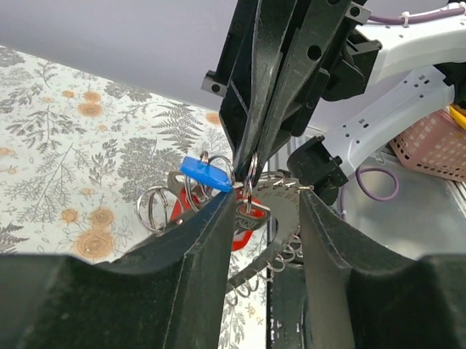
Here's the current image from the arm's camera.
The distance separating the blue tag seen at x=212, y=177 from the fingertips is 25 mm.
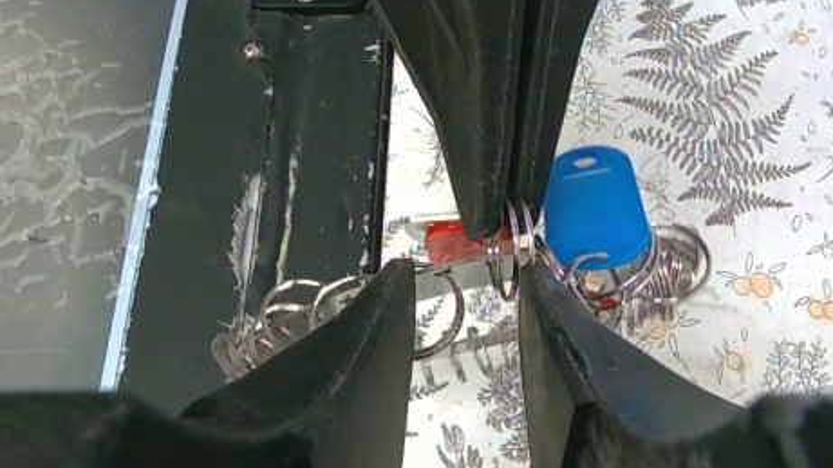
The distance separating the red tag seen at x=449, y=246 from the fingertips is 14 mm.
